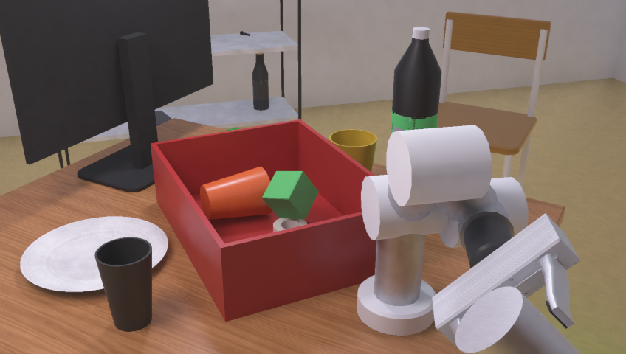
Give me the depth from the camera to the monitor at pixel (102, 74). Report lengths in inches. 47.9
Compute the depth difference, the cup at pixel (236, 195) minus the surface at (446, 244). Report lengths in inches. 10.7
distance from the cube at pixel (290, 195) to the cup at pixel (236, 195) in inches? 4.2
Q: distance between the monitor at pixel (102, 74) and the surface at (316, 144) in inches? 16.7
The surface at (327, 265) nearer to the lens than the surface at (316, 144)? Yes.
